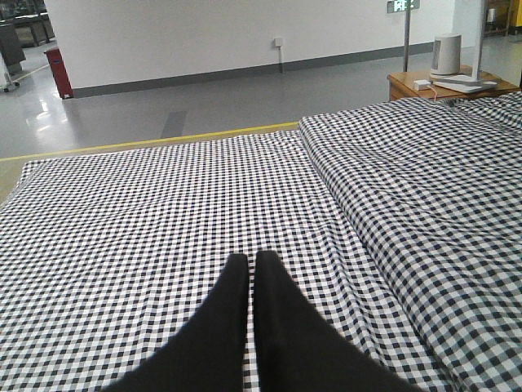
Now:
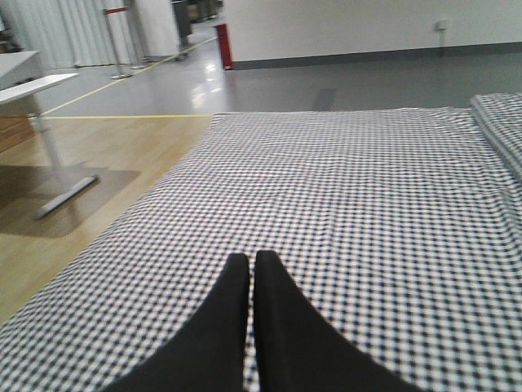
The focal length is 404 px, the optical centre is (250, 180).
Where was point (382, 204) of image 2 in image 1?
[212, 263]
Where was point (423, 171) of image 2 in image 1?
[257, 210]
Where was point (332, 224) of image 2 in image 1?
[152, 305]
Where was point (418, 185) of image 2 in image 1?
[251, 230]
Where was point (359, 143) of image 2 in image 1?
[192, 183]
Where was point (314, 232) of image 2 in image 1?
[129, 322]
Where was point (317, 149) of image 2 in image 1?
[146, 198]
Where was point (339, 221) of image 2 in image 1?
[162, 298]
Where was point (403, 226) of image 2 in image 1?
hidden
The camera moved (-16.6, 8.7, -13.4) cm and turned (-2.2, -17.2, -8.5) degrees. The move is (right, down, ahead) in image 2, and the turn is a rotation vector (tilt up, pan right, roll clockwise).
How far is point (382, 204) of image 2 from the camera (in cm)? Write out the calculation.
In image 1: (212, 263)
Lens distortion: small
Without the rotation = (212, 263) rotated by (2.2, 17.2, 8.5) degrees = (323, 250)
Parallax in x = 323 - 382 = -59 px
Pixels from centre = 323 - 250 = 73 px
Depth = (focal length × move right - pixels from centre × move ahead) / parallax = (404 × (-16.6) - 73 × (-13.4)) / (-59) = (-6706.4 - (-978.2)) / (-59) = -5728.2 / (-59) = 97.1 cm
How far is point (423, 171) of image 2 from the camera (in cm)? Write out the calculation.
In image 1: (257, 210)
Lens distortion: small
Without the rotation = (257, 210) rotated by (2.2, 17.2, 8.5) degrees = (378, 206)
Parallax in x = 378 - 423 = -45 px
Pixels from centre = 378 - 250 = 128 px
Depth = (focal length × move right - pixels from centre × move ahead) / parallax = (404 × (-16.6) - 128 × (-13.4)) / (-45) = (-6706.4 - (-1715.2)) / (-45) = -4991.2 / (-45) = 110.9 cm
